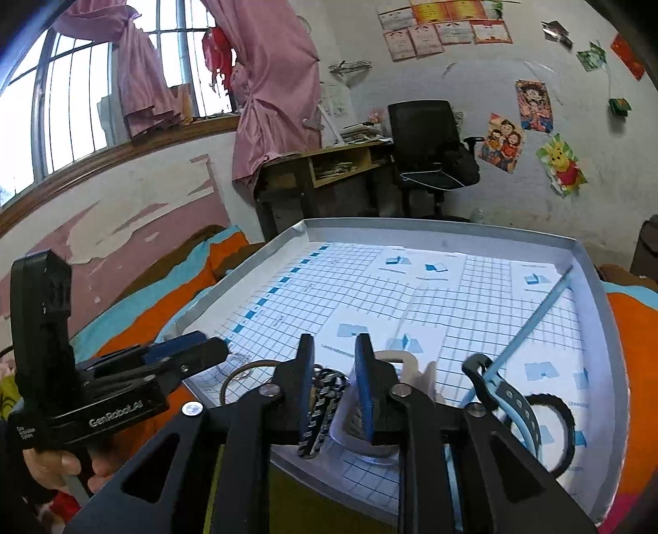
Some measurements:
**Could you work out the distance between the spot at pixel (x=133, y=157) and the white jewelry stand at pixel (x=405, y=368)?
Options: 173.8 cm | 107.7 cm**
107.7 cm

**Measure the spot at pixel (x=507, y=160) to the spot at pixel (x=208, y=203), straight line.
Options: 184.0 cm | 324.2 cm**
184.0 cm

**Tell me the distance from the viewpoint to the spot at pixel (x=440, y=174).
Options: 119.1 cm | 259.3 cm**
119.1 cm

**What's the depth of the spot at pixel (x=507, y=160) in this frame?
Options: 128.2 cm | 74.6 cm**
128.2 cm

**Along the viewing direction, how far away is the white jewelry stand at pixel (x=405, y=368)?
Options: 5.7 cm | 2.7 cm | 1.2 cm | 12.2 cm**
12.2 cm

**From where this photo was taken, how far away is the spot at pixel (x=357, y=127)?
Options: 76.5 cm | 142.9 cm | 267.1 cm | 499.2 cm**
142.9 cm

